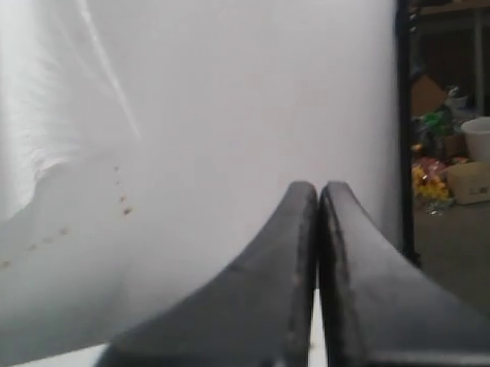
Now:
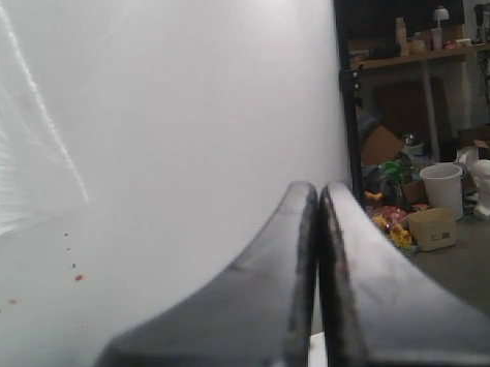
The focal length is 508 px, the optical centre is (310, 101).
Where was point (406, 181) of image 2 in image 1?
[447, 134]
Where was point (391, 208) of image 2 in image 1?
[429, 160]
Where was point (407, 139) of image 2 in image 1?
[451, 90]
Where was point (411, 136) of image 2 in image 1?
[456, 88]
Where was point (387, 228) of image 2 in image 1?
[423, 180]
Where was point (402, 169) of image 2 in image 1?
[444, 121]
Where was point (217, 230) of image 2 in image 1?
[263, 174]
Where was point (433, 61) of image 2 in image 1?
[487, 9]
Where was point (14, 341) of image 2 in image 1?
[66, 266]
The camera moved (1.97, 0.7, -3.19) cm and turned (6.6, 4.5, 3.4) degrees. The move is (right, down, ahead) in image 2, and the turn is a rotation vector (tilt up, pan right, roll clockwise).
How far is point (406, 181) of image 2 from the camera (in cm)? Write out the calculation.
Match in image 1: (447, 134)
Lens distortion: small
Without the rotation = (447, 134) rotated by (-6.6, -4.5, -3.4) degrees = (410, 185)
Disparity in x = 410 - 406 = 4 px, too small to triangulate
Estimated depth ≈ 347.6 cm
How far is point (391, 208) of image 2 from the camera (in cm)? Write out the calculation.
Match in image 1: (429, 160)
Lens distortion: small
Without the rotation = (429, 160) rotated by (-6.6, -4.5, -3.4) degrees = (394, 213)
Disparity in y = 213 - 208 = 5 px, too small to triangulate
Estimated depth ≈ 316.9 cm
